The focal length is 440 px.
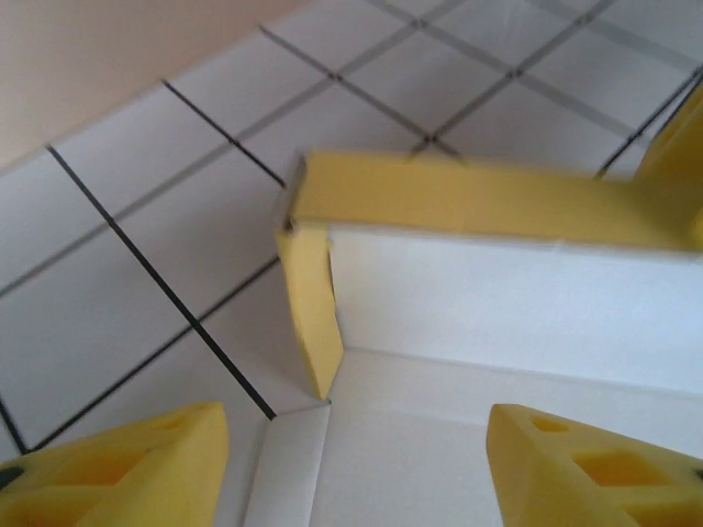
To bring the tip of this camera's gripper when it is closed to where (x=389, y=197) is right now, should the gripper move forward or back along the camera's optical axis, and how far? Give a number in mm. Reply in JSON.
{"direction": "forward", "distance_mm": 26}

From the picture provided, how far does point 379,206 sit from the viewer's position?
0.118 meters

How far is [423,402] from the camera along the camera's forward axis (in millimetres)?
217

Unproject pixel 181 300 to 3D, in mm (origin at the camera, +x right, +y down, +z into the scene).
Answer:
(-97, 20, 252)

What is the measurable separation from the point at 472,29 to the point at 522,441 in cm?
38.4

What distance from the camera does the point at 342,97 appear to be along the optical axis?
0.334 meters

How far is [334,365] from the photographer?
0.219 m

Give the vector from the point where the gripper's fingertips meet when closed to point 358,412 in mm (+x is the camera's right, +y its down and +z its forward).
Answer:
(3, 39, 122)

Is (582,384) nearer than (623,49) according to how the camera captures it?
Yes

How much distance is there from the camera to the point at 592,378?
0.714 ft

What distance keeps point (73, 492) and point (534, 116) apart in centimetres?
33.8

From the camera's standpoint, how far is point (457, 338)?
0.207 metres

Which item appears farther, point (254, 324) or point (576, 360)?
point (254, 324)

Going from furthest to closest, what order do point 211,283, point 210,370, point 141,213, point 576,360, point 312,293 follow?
1. point 141,213
2. point 211,283
3. point 210,370
4. point 576,360
5. point 312,293

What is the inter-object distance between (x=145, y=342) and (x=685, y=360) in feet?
0.874

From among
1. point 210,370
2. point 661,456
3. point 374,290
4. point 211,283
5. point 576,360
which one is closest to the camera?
point 661,456

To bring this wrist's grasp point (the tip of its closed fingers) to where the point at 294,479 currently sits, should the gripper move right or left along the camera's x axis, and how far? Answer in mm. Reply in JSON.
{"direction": "left", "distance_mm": 27}

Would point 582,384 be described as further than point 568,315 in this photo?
Yes

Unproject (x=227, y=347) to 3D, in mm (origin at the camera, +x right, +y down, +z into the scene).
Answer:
(-66, 44, 236)

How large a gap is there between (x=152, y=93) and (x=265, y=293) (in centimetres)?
21.1

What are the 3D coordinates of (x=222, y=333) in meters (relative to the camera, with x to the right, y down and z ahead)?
(-0.071, 0.037, 0.241)

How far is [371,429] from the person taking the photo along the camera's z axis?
21.2cm

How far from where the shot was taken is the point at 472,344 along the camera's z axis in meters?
0.209

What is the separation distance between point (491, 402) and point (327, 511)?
0.093 m

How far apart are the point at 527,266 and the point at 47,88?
1.084ft

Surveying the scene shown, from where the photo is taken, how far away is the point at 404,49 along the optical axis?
360 millimetres

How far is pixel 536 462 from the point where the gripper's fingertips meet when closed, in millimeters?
37
